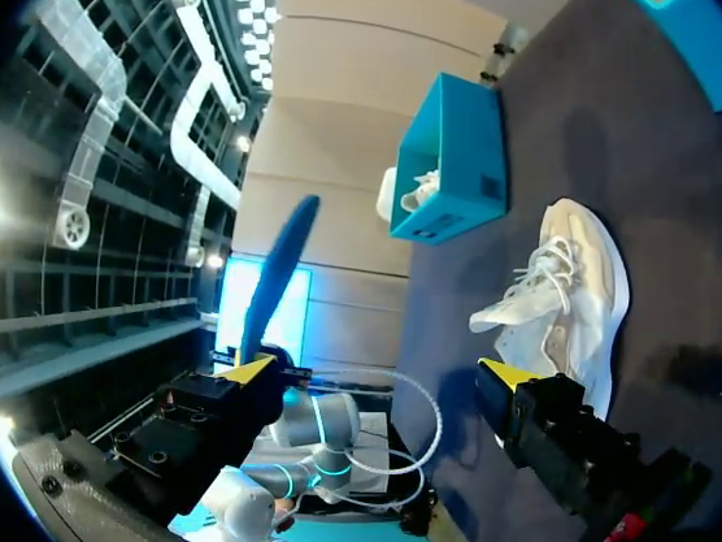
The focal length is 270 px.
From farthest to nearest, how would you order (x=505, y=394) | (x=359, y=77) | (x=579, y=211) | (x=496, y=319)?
(x=359, y=77), (x=579, y=211), (x=496, y=319), (x=505, y=394)

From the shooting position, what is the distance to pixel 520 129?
1.287ft

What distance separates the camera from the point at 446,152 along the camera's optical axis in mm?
425

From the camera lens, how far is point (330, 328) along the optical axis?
2.04 m

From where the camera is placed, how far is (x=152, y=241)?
4284mm

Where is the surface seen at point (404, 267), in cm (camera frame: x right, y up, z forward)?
(34.3, 3.0, 214.2)

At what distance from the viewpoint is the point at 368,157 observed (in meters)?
2.10

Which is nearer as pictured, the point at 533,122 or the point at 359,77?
the point at 533,122

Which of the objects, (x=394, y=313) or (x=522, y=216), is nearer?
(x=522, y=216)

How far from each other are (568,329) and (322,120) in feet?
7.72

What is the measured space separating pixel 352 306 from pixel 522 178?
176.5cm

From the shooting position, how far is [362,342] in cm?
207.1

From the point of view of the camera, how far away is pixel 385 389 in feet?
7.11

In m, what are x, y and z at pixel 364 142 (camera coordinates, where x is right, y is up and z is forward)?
(0.016, 1.064, 2.095)

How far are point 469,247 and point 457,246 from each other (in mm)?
61

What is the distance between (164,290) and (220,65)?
15.614 ft

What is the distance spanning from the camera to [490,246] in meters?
0.49

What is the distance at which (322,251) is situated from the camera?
205.4 centimetres

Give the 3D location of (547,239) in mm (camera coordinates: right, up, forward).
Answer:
(206, 34, 252)

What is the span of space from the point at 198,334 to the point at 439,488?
6.58m

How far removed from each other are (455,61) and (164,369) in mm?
7055

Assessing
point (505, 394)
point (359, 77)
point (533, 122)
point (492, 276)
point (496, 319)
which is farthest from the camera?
point (359, 77)

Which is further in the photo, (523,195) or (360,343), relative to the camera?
(360,343)
